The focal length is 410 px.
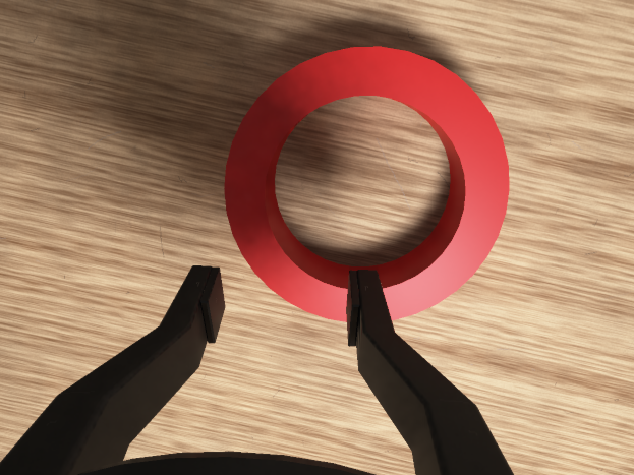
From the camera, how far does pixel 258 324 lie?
0.677 feet

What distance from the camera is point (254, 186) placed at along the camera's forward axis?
0.16 metres

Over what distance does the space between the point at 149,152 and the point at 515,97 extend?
15.4 centimetres

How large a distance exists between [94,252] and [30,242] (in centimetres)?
3.2

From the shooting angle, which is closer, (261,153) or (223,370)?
(261,153)

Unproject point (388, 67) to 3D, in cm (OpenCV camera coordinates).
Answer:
(2.4, -5.8, 14.0)

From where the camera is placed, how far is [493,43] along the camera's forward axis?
0.16m

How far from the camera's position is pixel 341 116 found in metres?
0.17

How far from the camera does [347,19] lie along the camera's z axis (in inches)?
6.21

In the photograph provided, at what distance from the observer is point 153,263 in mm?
199

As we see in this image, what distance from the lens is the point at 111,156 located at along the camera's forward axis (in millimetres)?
182

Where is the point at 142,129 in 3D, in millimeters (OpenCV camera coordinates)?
(-75, -46, 177)

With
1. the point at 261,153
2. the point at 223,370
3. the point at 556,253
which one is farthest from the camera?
the point at 223,370

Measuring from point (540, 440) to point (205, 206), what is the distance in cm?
21.2

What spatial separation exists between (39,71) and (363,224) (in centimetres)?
15.1

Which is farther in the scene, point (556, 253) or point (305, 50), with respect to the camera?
point (556, 253)

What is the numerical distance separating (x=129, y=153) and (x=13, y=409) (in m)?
0.17

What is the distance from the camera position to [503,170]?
0.490 ft

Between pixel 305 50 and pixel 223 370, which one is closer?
pixel 305 50

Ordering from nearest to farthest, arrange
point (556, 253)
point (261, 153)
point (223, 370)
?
point (261, 153) → point (556, 253) → point (223, 370)

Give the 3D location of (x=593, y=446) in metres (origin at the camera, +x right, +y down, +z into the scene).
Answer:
(0.147, 0.111, 0.218)

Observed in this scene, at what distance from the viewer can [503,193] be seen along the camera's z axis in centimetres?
15.2

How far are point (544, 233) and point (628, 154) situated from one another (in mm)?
44
